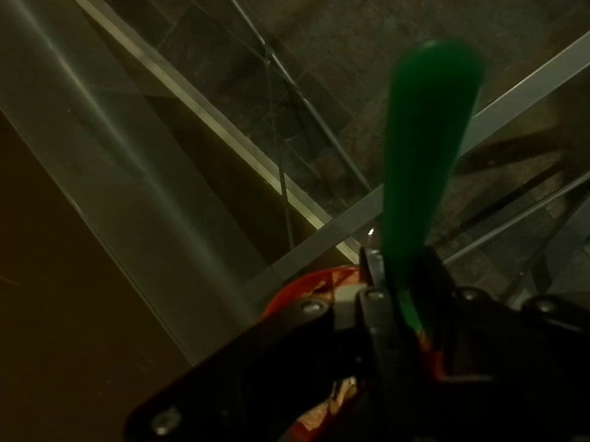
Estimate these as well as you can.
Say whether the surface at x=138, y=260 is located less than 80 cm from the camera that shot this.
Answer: yes
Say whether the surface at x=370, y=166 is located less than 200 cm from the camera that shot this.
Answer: yes
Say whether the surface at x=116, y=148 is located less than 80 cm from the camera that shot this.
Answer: yes
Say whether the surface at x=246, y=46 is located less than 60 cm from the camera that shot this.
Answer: no
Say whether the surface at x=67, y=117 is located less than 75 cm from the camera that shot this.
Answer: yes
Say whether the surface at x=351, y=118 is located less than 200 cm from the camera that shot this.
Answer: yes
